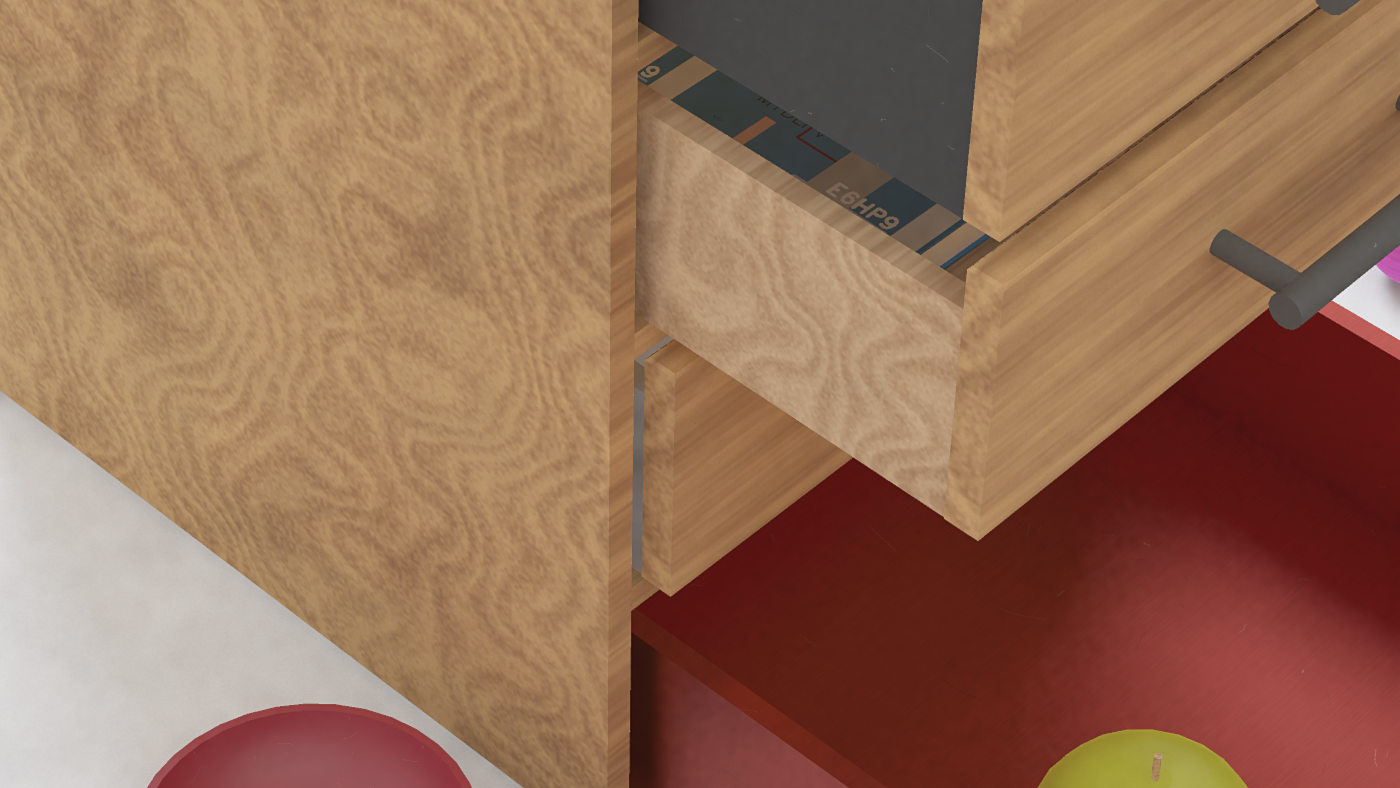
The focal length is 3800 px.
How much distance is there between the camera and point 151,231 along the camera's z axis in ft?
4.010

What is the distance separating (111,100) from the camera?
1.196 metres

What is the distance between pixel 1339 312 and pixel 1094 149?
34.9 cm

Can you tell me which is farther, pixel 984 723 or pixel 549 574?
pixel 984 723

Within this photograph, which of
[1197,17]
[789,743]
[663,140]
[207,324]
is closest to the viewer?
[1197,17]

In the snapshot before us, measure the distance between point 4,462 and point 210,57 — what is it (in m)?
0.258

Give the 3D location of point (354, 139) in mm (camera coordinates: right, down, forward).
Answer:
(-100, -74, 1105)

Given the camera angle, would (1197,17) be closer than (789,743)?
Yes

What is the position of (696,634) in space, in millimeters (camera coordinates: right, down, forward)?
(-1, 80, 1271)

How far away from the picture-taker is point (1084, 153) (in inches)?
37.53

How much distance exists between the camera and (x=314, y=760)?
1232 mm

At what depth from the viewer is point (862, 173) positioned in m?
1.098

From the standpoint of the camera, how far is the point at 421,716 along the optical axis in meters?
1.261

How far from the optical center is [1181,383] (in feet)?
4.441

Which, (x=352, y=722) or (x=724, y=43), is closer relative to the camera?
(x=724, y=43)

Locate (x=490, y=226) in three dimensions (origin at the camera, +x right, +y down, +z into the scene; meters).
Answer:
(-0.059, -0.047, 1.077)

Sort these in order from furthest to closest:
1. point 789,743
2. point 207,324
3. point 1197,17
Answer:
point 207,324
point 789,743
point 1197,17

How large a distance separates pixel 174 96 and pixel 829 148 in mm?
209

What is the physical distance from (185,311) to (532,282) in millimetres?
198

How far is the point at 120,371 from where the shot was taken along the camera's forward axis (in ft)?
4.232

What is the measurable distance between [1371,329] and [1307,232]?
20.9 centimetres

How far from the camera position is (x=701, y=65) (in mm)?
1132

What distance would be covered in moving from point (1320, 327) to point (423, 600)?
12.55 inches
